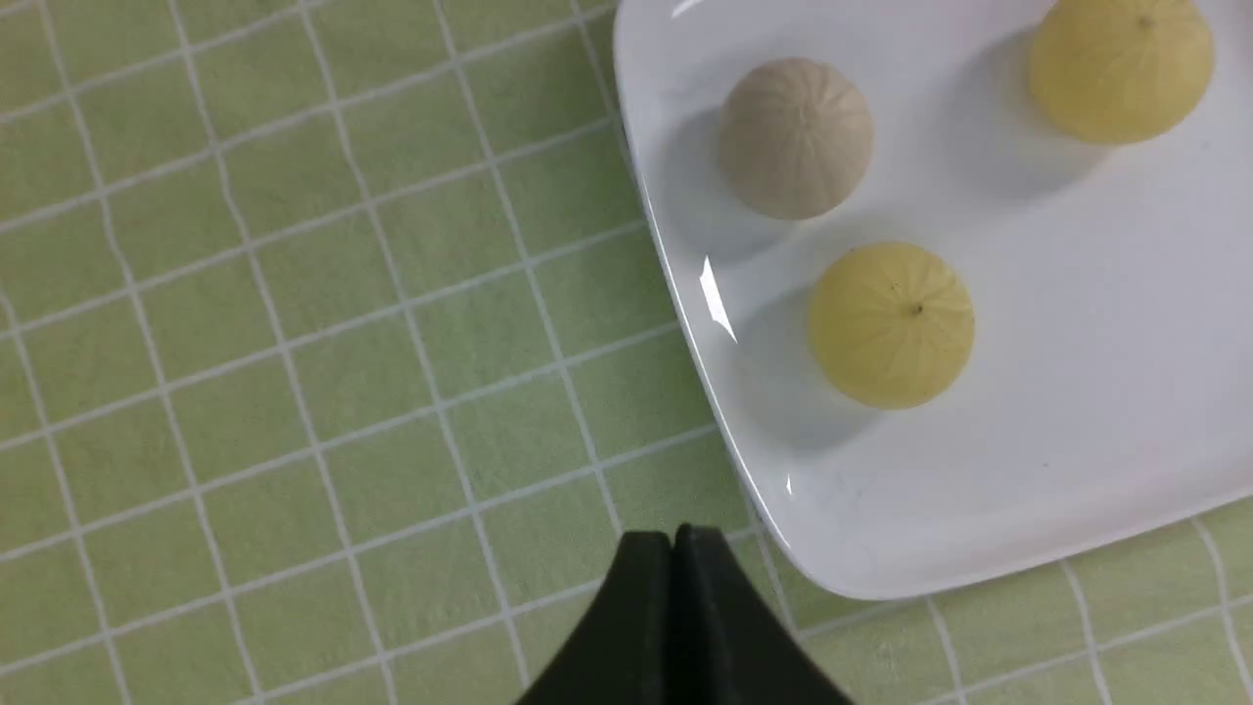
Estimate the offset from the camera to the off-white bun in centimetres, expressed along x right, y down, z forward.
(5.2, -7.4, 27.8)

